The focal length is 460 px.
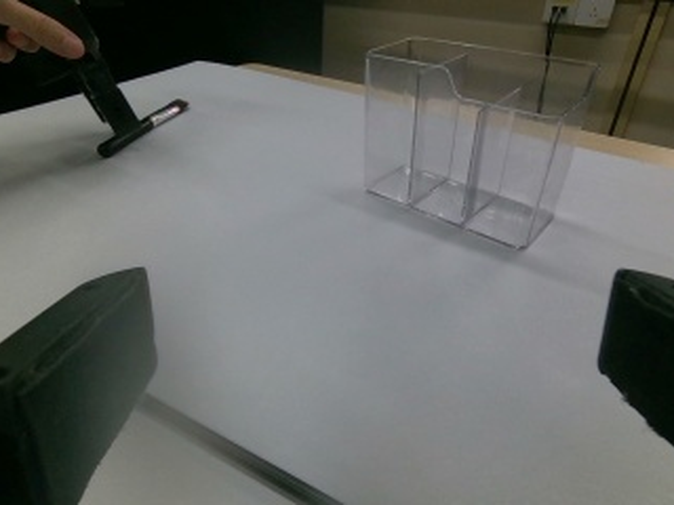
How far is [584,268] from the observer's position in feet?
0.886

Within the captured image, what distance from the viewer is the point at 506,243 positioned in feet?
0.946

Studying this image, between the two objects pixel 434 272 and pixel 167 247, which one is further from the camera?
pixel 167 247

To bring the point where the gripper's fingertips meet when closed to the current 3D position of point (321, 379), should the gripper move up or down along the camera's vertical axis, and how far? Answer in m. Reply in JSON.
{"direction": "down", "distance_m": 0.052}

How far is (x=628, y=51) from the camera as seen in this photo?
1248 millimetres

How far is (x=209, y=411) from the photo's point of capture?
196 mm

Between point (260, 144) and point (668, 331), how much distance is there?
392 mm

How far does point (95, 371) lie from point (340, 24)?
6.072ft

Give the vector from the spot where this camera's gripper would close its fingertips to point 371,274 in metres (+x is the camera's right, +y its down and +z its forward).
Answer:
(0.012, 0.007, 0.157)

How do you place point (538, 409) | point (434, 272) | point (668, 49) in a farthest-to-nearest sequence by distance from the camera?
point (668, 49) > point (434, 272) > point (538, 409)

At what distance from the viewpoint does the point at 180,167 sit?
38.9 centimetres

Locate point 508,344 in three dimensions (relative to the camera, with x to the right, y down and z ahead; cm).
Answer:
(8.4, 4.5, 22.4)

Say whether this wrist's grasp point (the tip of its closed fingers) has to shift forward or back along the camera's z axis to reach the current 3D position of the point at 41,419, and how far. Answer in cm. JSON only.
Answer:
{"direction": "back", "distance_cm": 5.8}

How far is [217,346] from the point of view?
226mm

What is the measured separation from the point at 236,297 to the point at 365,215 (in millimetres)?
113

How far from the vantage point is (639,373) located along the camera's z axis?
82 millimetres

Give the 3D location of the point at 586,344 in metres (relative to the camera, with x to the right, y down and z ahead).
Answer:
(0.121, 0.045, 0.222)

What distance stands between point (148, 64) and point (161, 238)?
2.651 feet

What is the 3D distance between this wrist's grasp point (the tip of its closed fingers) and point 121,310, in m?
0.058

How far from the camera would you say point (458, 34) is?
1473mm

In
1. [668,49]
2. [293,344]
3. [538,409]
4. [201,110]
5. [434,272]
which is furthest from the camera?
[668,49]

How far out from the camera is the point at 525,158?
0.253m

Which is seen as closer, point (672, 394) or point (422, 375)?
point (672, 394)

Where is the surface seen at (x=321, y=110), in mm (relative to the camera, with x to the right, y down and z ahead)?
(-17, -155, 498)

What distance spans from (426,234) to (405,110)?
0.081 m

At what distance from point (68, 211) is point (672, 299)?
0.364 metres
